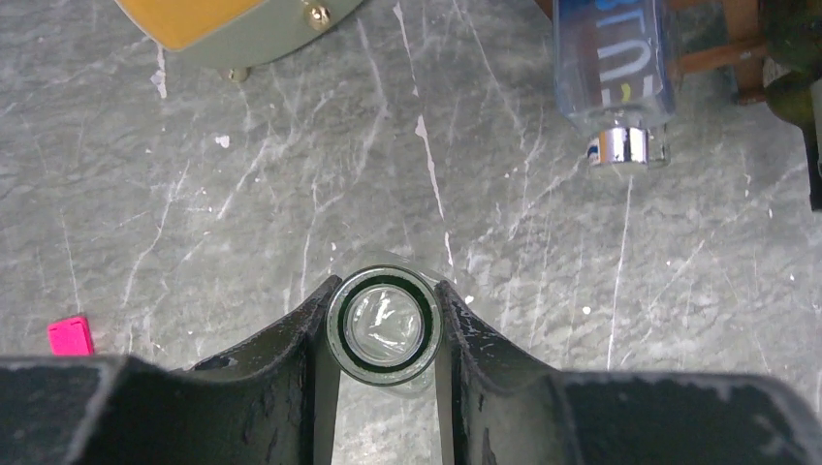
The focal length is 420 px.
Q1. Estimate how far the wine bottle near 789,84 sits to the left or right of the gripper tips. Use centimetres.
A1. Looks like 32.6 centimetres right.

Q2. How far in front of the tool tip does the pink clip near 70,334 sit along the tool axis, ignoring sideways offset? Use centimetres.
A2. 6.3 centimetres.

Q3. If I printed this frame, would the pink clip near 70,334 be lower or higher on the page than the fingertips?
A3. The pink clip near 70,334 is lower in the frame.

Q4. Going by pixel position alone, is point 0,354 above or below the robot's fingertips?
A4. In the picture, point 0,354 is below the robot's fingertips.

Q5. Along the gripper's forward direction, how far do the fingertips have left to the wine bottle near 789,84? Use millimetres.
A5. About 244 millimetres.

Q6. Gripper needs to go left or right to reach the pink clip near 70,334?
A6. For the pink clip near 70,334, it's left.

